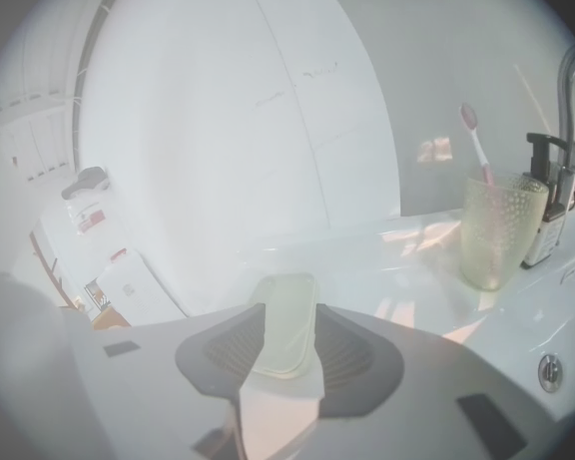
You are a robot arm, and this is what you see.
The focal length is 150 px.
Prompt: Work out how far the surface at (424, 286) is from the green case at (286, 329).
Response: About 6.3 inches.

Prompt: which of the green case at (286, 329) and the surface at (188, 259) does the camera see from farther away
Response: The surface at (188, 259).

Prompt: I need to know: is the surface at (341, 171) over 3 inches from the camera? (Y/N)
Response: Y.

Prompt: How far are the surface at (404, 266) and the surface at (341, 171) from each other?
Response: About 5.8 inches.

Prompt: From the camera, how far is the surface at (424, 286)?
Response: About 4.9 inches.

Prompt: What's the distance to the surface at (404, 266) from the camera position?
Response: About 6.2 inches.

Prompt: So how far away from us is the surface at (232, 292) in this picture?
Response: About 8.6 inches.

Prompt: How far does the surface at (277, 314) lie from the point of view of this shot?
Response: About 6.3 inches.

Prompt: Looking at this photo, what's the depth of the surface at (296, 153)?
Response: About 7.2 inches.

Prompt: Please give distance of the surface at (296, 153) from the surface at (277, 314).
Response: About 7.9 inches.

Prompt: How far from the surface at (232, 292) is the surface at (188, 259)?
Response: About 12.6 inches.

